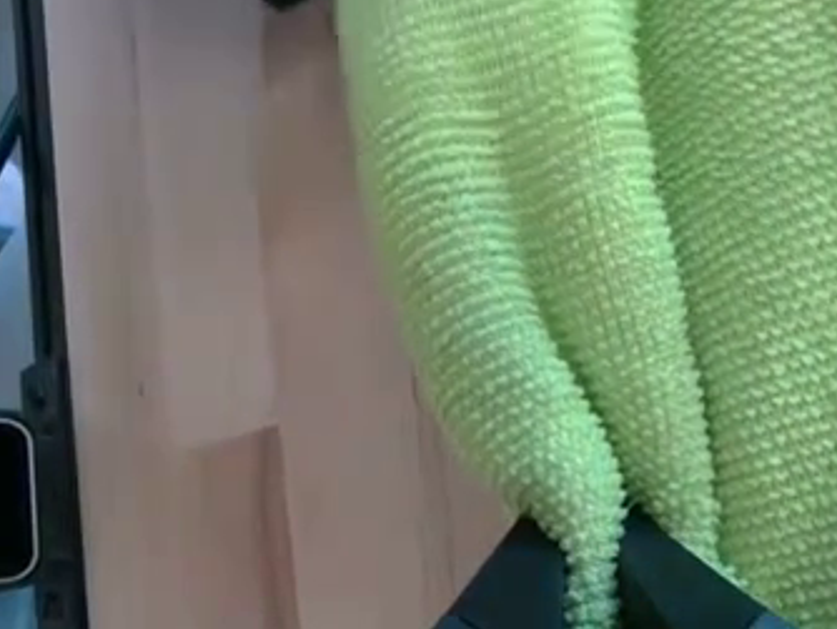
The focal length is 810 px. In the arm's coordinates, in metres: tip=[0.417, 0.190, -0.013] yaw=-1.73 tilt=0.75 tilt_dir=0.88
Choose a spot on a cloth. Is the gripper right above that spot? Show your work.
Cloth: at (590, 512)
Going straight down, the gripper lands at: (593, 545)
Offset right in the picture ≈ 0.008 m
Offset up in the picture ≈ 0.006 m
Picture right, in the arm's axes = (cos(yaw), sin(yaw)) = (cos(-1.73), sin(-1.73)) = (-0.159, -0.987)
Picture up, in the arm's axes = (-sin(yaw), cos(yaw)) = (0.987, -0.159)
Move = offset right × picture right + offset up × picture up = 0.008 × (-0.159, -0.987) + 0.006 × (0.987, -0.159) = (0.005, -0.009) m
New position = tip + move = (0.417, 0.190) + (0.005, -0.009) = (0.422, 0.181) m
Distance to move = √(0.005² + (-0.009)²) = 0.010 m
Lined up (within 0.02 m)? 0.010 < 0.02, so yes
